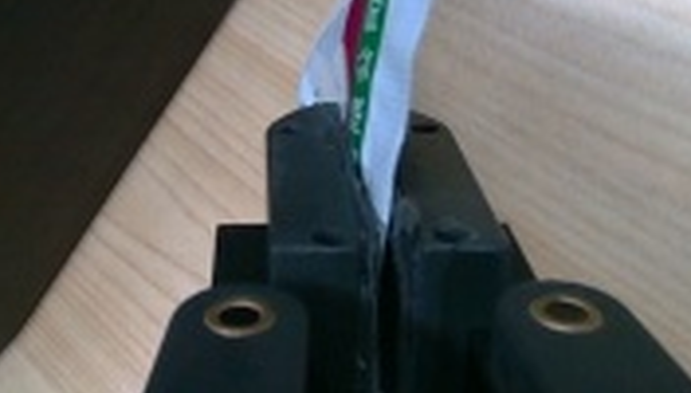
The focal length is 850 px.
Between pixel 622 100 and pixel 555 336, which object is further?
pixel 622 100

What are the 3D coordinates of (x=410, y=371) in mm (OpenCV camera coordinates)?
(6, 16, 80)

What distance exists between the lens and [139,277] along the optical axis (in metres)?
0.165

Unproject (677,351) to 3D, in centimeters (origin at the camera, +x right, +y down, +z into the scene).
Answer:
(4.9, 2.3, 13.3)

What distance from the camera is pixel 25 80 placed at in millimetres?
136

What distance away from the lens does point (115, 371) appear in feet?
0.533

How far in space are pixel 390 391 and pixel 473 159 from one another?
0.072 metres

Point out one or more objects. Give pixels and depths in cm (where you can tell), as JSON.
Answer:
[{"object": "tray wall", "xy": [100, 37], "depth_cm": 14.5}, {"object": "sachet", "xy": [386, 17]}]

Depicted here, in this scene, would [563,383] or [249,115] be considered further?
[249,115]

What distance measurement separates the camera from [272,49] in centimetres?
16.6

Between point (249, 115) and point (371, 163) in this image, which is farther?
point (249, 115)

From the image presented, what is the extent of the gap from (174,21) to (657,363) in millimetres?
117

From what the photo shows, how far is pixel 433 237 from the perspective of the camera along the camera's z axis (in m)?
0.078

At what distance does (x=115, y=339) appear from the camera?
0.164 meters

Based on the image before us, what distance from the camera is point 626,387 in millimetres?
65

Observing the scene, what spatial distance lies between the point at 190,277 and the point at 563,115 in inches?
2.90

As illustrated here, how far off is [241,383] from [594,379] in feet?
0.085

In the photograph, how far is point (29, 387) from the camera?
16.8 cm
